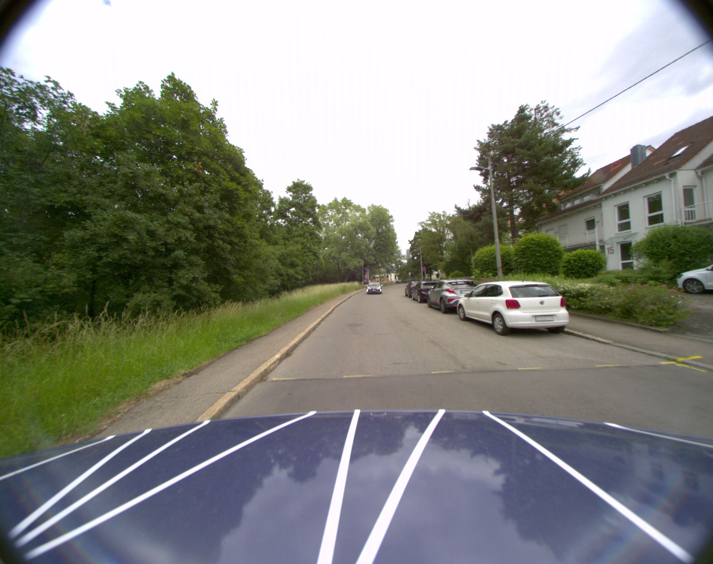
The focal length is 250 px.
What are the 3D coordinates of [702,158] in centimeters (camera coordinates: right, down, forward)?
(2018, -741, 1467)

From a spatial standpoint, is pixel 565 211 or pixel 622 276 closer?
pixel 622 276

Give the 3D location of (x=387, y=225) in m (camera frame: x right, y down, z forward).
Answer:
(6.11, -12.43, 52.54)

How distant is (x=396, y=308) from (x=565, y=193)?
1006 inches

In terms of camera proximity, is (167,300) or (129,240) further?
(167,300)

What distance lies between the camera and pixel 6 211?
6633mm

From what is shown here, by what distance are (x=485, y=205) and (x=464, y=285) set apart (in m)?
16.1

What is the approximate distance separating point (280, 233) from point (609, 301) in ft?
82.7

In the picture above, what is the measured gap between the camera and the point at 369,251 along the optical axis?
50772mm

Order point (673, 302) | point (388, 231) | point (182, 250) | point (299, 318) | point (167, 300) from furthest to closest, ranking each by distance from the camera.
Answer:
point (388, 231) → point (299, 318) → point (182, 250) → point (167, 300) → point (673, 302)

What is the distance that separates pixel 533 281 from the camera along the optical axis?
20.4 ft

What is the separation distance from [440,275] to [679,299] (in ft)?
22.8

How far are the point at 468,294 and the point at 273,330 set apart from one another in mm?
7297

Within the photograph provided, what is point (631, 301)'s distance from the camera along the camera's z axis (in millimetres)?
6036

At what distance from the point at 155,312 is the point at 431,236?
2063 inches

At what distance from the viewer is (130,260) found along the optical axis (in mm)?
7167

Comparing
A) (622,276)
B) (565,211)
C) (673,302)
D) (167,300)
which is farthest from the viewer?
(565,211)

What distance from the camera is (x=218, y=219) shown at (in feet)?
31.3

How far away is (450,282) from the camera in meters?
10.8

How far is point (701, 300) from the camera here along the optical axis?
5563mm

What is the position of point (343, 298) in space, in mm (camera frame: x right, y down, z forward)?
(-1343, 1265, 22861)

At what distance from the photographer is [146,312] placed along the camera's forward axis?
742 centimetres

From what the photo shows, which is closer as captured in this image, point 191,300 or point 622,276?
point 622,276
